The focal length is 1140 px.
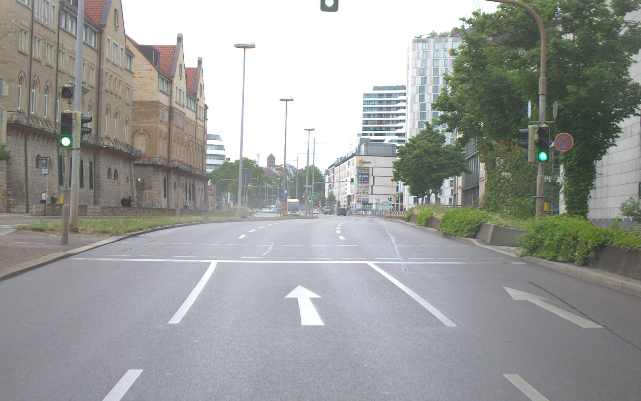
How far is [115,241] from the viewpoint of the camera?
28123mm

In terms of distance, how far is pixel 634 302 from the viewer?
1498cm

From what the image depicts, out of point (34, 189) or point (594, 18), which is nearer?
point (594, 18)

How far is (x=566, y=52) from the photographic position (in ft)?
106

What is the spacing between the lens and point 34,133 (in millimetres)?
79137

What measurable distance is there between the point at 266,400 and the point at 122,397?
107 centimetres

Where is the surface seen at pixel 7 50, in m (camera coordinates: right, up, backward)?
(-20.94, 9.76, -77.14)

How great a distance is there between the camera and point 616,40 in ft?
106

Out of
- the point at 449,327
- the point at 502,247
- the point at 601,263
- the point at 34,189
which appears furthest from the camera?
the point at 34,189

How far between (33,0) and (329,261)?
62562 millimetres

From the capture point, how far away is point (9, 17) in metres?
77.2

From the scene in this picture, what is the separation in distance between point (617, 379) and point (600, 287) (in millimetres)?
8171

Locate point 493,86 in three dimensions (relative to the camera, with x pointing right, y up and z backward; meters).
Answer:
(6.97, 4.34, -45.62)

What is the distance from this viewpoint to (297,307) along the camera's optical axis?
46.6 feet

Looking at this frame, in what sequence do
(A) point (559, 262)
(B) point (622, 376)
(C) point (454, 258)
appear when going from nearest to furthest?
(B) point (622, 376), (A) point (559, 262), (C) point (454, 258)

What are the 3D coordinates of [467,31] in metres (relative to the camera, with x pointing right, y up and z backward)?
(5.89, 6.45, -45.22)

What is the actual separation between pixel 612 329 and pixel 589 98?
70.1ft

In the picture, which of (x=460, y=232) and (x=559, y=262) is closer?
(x=559, y=262)

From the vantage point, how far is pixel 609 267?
18677mm

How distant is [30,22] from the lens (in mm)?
78454

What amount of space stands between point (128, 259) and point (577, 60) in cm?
1675

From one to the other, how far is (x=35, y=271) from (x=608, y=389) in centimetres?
1229
